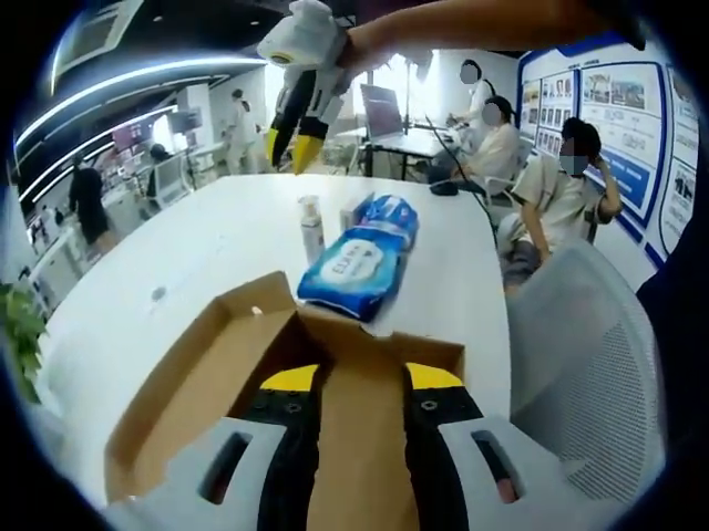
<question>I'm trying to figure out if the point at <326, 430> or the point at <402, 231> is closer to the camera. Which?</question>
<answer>The point at <326, 430> sits closer.</answer>
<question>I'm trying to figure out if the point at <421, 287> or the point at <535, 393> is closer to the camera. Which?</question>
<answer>The point at <535, 393> sits closer.</answer>
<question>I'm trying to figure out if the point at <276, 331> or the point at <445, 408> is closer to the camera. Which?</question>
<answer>The point at <445, 408> sits closer.</answer>
